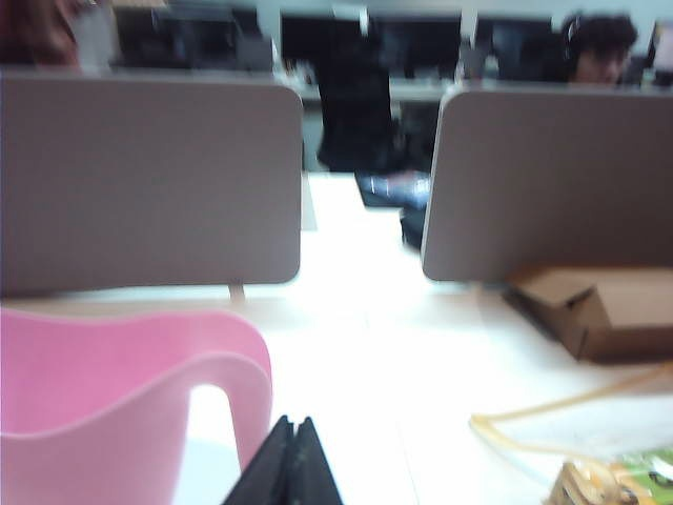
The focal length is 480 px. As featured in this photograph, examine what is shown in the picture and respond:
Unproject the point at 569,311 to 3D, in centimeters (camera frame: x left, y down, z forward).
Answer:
(-30.7, 8.2, 64.9)

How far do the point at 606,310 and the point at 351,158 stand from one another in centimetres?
239.2

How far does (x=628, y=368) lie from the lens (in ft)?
2.127

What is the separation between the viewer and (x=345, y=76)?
8.791 ft

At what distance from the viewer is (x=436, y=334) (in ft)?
2.308

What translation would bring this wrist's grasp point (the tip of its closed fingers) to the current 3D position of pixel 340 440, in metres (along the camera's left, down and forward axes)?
(-0.006, 0.165, 0.417)

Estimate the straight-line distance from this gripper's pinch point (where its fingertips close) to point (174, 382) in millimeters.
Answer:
227

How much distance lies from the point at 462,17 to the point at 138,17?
86.80 inches

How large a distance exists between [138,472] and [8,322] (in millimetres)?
144

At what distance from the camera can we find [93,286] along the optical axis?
2.384 ft

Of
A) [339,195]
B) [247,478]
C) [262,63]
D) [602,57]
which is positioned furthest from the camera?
[262,63]

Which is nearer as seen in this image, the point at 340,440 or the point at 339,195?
the point at 340,440

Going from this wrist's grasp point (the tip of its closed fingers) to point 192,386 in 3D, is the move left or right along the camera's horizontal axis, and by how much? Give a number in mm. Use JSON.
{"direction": "left", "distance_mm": 88}

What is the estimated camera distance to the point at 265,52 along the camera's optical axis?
12.181 feet

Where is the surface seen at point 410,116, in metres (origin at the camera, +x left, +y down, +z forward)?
(-0.489, -0.967, 3.438)

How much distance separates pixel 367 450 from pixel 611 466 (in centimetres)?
24.8

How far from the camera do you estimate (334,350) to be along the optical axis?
653mm

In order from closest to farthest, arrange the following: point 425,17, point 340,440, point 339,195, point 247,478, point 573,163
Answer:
point 247,478, point 340,440, point 573,163, point 339,195, point 425,17

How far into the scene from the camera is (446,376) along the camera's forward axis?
2.029ft

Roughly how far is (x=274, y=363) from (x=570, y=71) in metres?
1.578

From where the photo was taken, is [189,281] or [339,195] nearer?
[189,281]

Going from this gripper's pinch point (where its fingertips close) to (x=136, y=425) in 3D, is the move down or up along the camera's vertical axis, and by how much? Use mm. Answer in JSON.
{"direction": "down", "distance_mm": 70}

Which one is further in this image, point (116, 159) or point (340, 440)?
point (116, 159)

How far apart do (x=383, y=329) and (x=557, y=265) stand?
0.297 m

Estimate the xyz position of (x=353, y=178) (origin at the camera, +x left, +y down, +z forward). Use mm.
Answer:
(-33, -215, 1416)

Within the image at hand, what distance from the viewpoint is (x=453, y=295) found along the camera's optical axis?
0.813m

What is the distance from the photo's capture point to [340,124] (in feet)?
9.343
